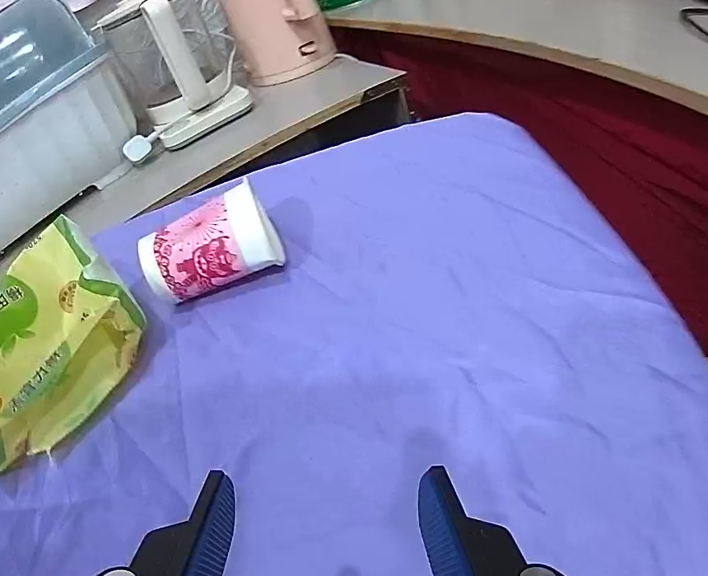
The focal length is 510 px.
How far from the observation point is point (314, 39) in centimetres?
71.1

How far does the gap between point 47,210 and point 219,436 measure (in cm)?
54.8

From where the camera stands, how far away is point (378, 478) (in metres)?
0.21

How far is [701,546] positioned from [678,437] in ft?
0.16

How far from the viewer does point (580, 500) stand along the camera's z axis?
17.6 centimetres

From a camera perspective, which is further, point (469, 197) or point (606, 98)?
point (606, 98)

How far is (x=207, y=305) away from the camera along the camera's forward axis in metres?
0.33

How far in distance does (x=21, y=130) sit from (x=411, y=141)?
482mm

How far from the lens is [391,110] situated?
645mm

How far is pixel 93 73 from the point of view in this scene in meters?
0.56

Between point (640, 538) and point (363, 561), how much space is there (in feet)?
0.37

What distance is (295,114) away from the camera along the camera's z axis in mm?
612

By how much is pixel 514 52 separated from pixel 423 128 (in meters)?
0.20

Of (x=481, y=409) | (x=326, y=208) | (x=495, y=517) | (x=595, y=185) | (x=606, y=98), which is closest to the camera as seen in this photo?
(x=495, y=517)

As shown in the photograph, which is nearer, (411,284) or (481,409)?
(481,409)

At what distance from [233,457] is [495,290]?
0.532 ft

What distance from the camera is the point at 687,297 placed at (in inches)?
21.11

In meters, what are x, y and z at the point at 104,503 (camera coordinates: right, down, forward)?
(-0.132, 0.111, 0.230)

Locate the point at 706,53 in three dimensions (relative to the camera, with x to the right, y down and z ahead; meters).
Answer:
(0.334, -0.236, 0.362)

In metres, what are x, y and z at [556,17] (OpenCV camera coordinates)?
(0.233, -0.319, 0.499)

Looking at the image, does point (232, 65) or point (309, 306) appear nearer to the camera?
point (309, 306)

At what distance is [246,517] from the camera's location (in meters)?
0.21

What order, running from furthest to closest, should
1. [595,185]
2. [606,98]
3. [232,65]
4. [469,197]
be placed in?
[232,65]
[595,185]
[606,98]
[469,197]
